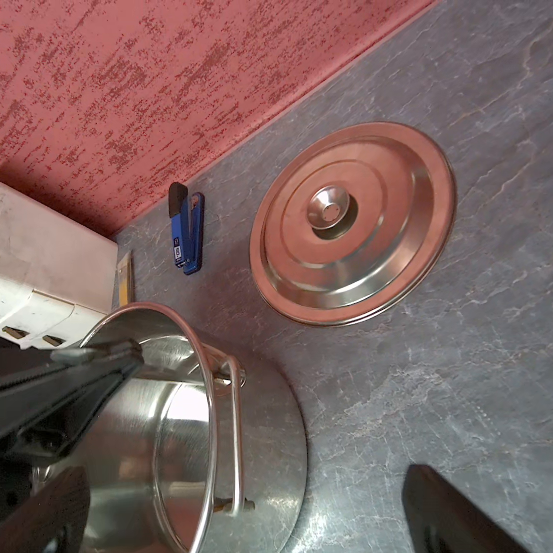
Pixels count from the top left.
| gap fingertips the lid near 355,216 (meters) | 0.36 |
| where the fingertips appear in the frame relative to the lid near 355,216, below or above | below |
